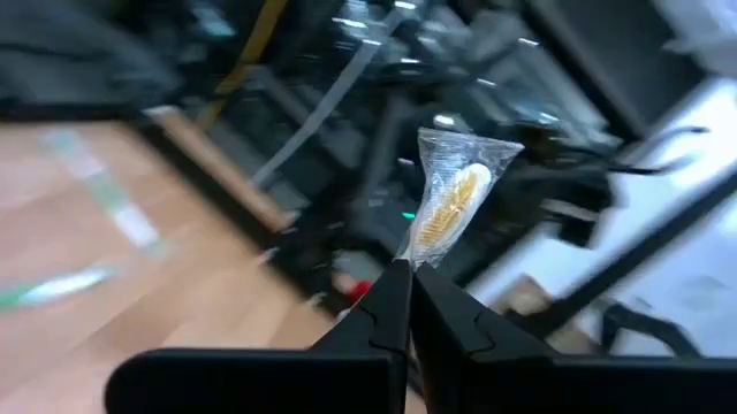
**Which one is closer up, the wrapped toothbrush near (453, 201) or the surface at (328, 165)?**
the wrapped toothbrush near (453, 201)

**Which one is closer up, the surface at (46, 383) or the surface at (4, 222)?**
the surface at (46, 383)

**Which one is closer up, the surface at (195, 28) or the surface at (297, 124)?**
the surface at (297, 124)

